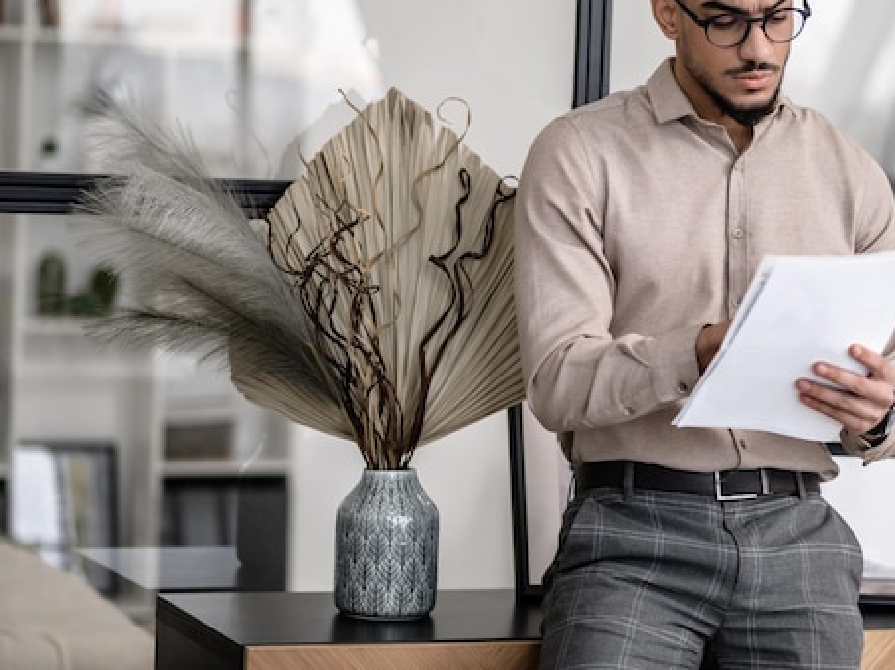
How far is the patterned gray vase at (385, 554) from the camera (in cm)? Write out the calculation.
Edge pixels: (385, 470), (385, 621)
Real size: about 20.8 cm
Apparent size = 621 - 470 = 151 px
Focal length: about 2030 px
Depth = focal length * real size / apparent size = 2030 * 20.8 / 151 = 279.6 cm
